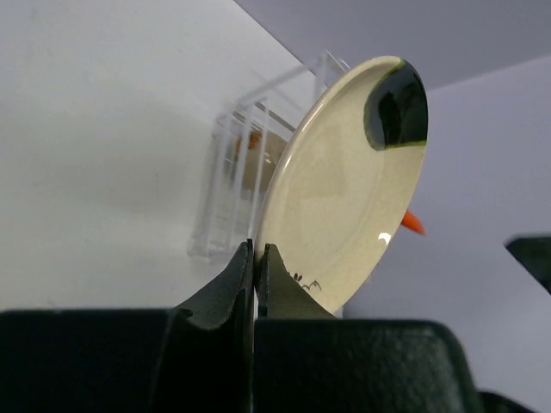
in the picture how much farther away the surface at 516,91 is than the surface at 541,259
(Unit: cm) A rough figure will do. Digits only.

55

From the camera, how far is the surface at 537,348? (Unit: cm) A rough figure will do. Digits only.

69

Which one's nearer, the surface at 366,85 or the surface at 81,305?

surface at 366,85

